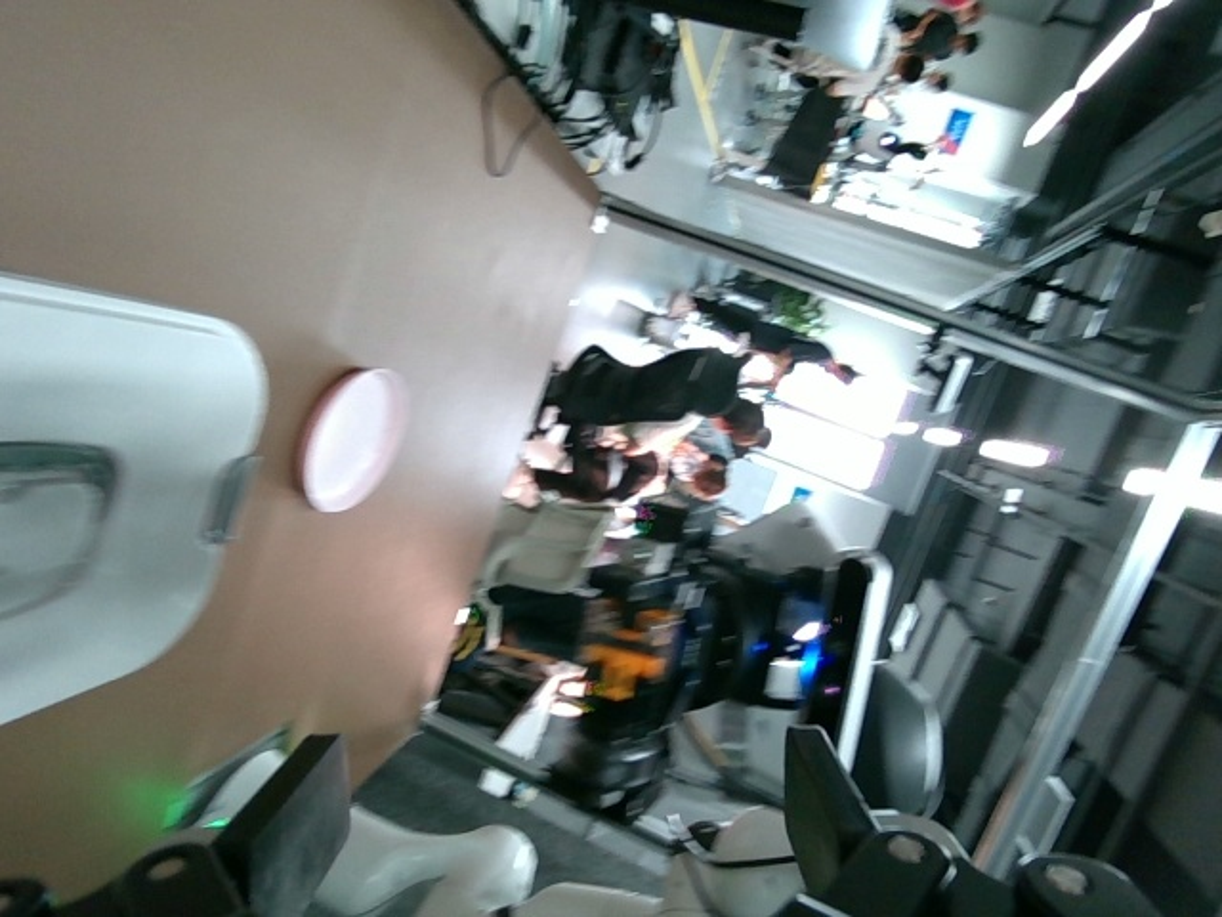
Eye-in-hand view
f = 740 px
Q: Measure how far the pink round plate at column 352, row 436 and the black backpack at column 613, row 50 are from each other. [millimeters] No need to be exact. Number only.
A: 715
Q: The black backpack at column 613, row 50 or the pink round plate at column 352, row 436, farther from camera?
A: black backpack
